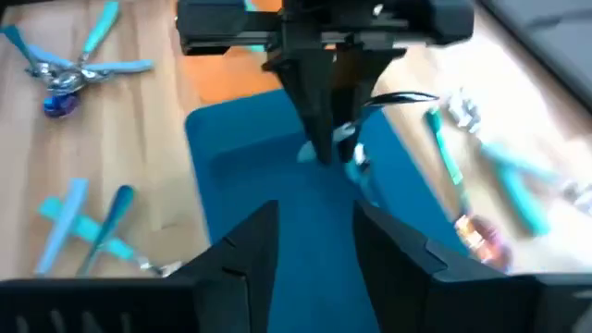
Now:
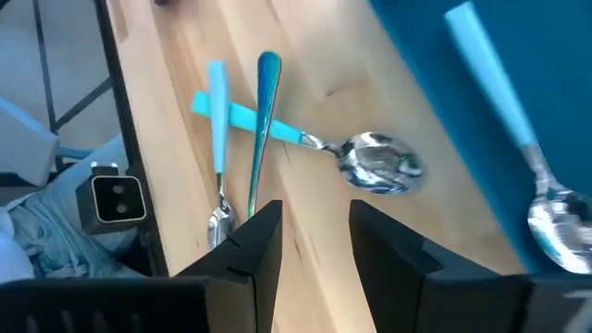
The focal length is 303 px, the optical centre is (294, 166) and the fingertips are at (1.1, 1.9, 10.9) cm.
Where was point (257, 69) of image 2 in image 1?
[115, 195]
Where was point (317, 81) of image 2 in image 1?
[158, 216]
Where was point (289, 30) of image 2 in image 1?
[151, 173]
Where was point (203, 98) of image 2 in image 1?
[55, 203]
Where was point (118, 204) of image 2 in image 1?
out of view
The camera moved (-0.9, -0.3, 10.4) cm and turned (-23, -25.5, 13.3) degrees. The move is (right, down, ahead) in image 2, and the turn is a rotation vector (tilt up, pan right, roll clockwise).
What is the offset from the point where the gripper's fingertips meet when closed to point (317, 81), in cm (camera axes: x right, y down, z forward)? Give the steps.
In image 1: (158, 216)
Lens distortion: small
With the camera's turn undone = (158, 216) rotated by (23, 25.5, -13.3) degrees = (301, 105)
Disparity in y = 105 - 81 = 24 px
Pixels from centre = 105 - 166 = -61 px
Depth = (focal length * move down - pixels from centre * move ahead) / disparity = (303 * (-0.3) - (-61) * 10.4) / 24 = (-90.9 - (-634.4)) / 24 = 543.5 / 24 = 22.6 cm
Right of the camera = (x - centre x) * depth / focal length = (317 - 294) * 22.6 / 303 = 1.7 cm
Down from the camera = (y - centre y) * depth / focal length = (81 - 166) * 22.6 / 303 = -6.3 cm
Offset = (right, down, depth) - fingertips = (1.7, -6.3, 22.6) - (1.1, 1.9, 10.9) = (0.6, -8.2, 11.7) cm
If I closed now, would that point be between the fingertips? no
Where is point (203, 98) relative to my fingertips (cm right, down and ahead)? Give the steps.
In image 1: (55, 203)
Lens distortion: small, but the parallax is too slight for a reliable depth
Depth by eye ≈ 25.5 cm
Right of the camera = (x - centre x) * depth / focal length = (203 - 294) * 25.5 / 303 = -7.7 cm
Down from the camera = (y - centre y) * depth / focal length = (98 - 166) * 25.5 / 303 = -5.7 cm
Offset = (right, down, depth) - fingertips = (-7.7, -5.7, 25.5) - (1.1, 1.9, 10.9) = (-8.8, -7.6, 14.6) cm
If I closed now, would that point be between the fingertips? no
